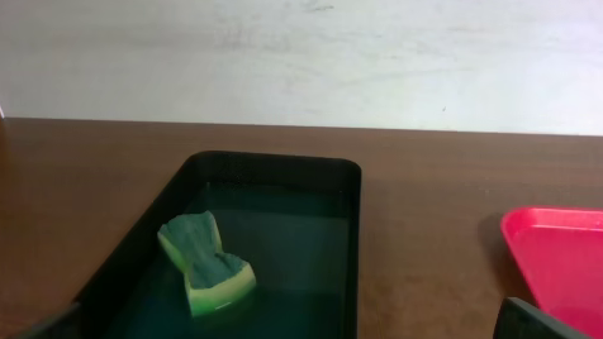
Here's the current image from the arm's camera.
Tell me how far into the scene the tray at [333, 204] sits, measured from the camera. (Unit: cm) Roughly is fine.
44
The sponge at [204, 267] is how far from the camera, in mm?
312
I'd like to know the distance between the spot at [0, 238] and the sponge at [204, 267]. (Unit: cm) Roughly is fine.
23
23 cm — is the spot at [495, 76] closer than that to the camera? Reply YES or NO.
NO
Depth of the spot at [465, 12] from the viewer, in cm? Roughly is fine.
53
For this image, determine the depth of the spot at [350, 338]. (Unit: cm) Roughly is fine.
28
